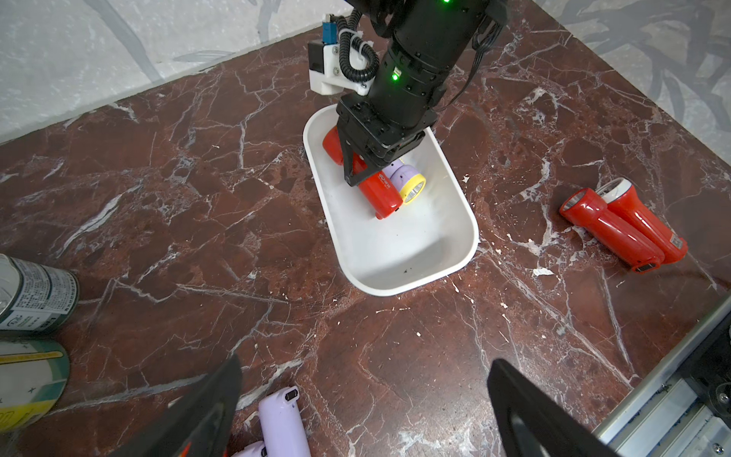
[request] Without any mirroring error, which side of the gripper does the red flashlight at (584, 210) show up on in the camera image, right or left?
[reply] Right
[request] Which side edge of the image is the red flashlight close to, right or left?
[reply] Right
